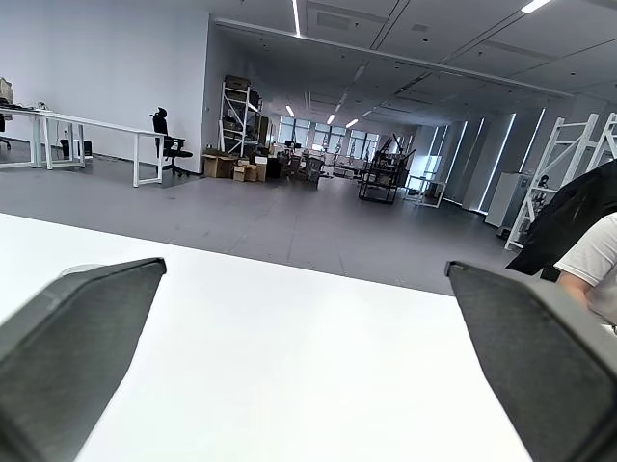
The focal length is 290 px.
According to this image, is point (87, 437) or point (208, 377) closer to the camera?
point (87, 437)

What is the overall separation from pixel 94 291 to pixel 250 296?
31.4 cm

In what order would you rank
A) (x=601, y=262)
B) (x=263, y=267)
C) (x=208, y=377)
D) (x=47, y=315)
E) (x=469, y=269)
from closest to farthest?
(x=47, y=315)
(x=469, y=269)
(x=208, y=377)
(x=263, y=267)
(x=601, y=262)

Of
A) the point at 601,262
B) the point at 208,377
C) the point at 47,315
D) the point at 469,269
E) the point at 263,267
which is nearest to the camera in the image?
the point at 47,315

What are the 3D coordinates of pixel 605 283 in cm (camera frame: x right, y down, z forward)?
(82.8, 10.0, 80.1)

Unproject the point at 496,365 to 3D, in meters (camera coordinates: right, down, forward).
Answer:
(0.047, 0.029, 0.073)

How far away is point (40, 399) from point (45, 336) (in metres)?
0.011

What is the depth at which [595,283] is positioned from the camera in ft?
2.625

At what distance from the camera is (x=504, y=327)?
0.069 m

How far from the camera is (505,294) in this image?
0.226ft

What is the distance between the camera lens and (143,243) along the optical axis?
1.560 ft

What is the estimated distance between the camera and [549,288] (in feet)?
0.202

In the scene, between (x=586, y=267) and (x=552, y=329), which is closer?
(x=552, y=329)

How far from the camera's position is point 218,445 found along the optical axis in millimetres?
192

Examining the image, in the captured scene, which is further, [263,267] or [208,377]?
[263,267]

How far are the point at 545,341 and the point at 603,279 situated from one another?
1.082 meters

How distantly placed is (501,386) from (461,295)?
0.090 ft

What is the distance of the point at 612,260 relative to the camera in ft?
2.544

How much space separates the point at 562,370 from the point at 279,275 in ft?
1.341

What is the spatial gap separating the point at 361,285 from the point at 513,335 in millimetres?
412

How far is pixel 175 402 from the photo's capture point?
0.214 metres

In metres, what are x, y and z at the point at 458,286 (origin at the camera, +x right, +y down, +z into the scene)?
(0.047, 0.012, 0.092)

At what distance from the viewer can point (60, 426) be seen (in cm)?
5.3
